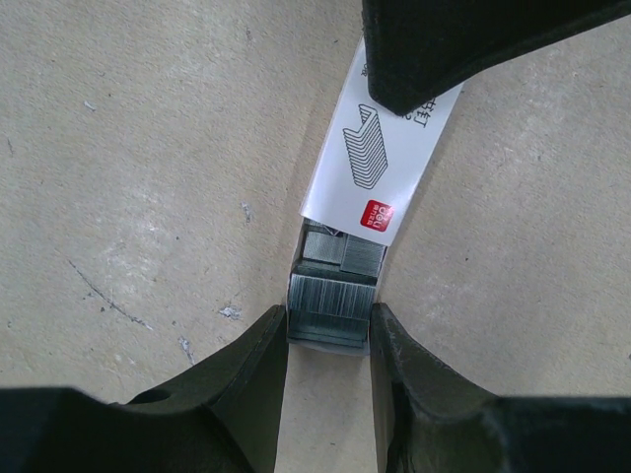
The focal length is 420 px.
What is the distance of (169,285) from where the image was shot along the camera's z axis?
15.2 centimetres

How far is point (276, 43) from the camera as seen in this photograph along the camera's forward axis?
0.13 metres

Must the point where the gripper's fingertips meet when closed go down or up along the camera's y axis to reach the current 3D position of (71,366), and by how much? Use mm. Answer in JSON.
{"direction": "down", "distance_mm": 21}

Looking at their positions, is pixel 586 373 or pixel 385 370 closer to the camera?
pixel 385 370

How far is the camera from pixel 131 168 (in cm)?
14.3

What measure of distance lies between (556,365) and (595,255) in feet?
0.14

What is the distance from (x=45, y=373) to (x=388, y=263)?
0.428ft

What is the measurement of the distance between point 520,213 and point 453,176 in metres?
0.03

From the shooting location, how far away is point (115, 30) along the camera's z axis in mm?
134

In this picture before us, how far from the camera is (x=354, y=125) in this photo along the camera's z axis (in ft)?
0.40

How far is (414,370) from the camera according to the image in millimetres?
85

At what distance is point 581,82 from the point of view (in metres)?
0.13

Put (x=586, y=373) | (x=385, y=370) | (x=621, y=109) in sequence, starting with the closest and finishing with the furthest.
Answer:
(x=385, y=370) < (x=621, y=109) < (x=586, y=373)

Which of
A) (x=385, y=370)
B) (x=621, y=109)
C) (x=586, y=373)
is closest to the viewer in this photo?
(x=385, y=370)

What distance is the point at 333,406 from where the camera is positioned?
160mm

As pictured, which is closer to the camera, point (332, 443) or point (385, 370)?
point (385, 370)

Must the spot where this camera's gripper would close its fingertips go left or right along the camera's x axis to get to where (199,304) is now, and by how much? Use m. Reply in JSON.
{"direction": "left", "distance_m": 0.046}

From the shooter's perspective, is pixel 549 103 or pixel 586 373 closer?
pixel 549 103

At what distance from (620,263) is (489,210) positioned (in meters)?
0.05

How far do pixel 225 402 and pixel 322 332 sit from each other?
7.3cm

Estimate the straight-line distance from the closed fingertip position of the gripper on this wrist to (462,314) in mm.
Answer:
48

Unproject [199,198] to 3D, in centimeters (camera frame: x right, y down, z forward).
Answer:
(-3.8, -1.3, 14.4)

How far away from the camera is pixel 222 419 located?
0.06 meters

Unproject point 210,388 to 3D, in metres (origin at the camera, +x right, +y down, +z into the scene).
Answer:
(-0.019, 0.027, 0.077)

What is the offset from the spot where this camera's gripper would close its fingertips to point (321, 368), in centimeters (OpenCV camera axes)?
(-0.3, 2.2, 0.8)

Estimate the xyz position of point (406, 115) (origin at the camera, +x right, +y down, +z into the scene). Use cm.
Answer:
(2.6, -3.4, 11.8)

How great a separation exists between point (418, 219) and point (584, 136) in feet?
0.20
